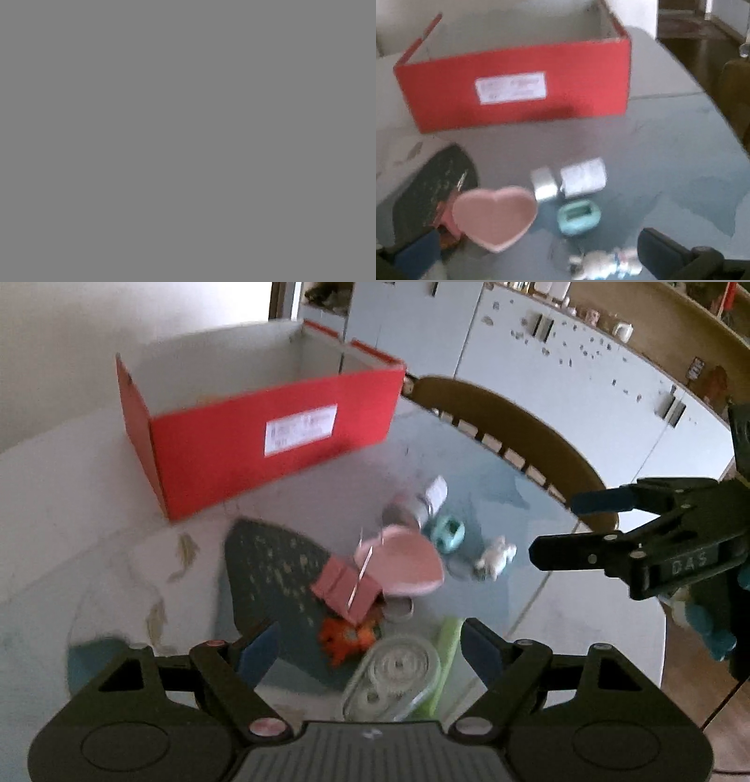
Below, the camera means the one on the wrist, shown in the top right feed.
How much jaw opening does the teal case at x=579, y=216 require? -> Roughly 3.8 centimeters.
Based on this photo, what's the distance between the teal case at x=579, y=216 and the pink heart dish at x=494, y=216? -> Roughly 7.0 centimeters.
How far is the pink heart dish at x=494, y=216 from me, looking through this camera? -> Roughly 25.1 centimeters.
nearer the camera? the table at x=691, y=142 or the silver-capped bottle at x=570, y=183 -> The silver-capped bottle.
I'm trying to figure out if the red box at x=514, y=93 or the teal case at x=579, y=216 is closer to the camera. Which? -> The teal case.
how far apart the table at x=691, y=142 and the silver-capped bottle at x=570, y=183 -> Roughly 16.3 centimeters.
